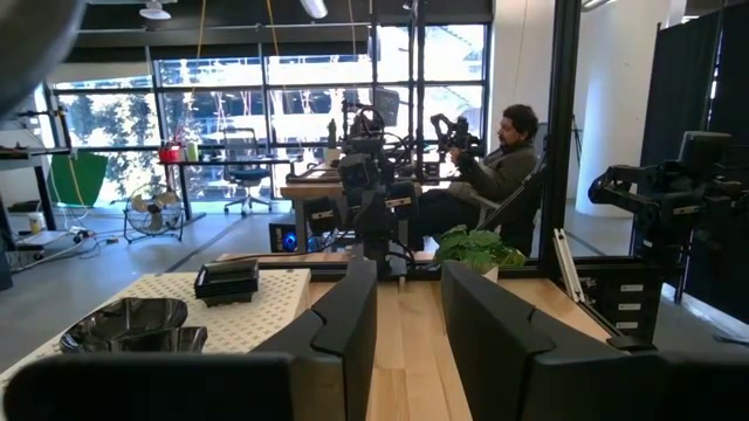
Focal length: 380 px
1. Tell me how far into the scene the dark rounded dish at (136, 316) sits, measured from the camera.
1. 52 centimeters
2. 34 centimeters
2
2. What's the gripper-frame vertical offset between the gripper's line and the dark rounded dish at (136, 316)?
1. down 15 centimeters
2. up 15 centimeters
1
3. Am I to the right of the dark rounded dish at (136, 316), meaning I should slide left?
1. No
2. Yes
2
